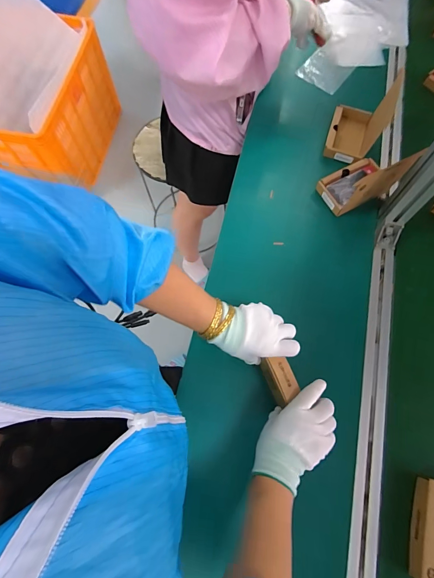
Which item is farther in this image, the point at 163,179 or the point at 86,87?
the point at 86,87

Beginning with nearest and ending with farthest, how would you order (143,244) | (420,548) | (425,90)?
(143,244)
(420,548)
(425,90)

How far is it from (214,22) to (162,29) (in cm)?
8.1

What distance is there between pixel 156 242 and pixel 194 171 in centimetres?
62.7

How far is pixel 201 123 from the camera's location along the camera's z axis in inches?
28.77

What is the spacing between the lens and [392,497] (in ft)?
1.633

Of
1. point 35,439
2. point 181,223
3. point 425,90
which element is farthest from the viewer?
point 181,223

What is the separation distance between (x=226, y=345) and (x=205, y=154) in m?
0.621

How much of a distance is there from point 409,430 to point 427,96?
82.9cm

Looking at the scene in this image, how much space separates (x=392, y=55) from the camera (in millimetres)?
830

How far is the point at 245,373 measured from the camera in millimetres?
531

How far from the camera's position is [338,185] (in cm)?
64.2

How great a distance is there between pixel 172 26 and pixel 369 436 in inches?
28.16

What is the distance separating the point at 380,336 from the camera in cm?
56.4

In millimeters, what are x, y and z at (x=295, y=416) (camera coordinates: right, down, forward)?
(107, 173, 408)

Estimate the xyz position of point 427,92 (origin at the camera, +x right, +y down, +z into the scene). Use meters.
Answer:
(0.549, -0.509, 0.799)

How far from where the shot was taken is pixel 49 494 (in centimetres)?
14.0

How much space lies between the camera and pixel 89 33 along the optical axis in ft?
4.617

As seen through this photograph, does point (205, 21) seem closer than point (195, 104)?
Yes

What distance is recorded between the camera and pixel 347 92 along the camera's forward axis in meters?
0.759

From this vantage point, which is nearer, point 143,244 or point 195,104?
point 143,244

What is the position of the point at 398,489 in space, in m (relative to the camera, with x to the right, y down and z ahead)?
(0.307, 0.339, 0.496)

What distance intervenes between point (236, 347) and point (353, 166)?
486 mm
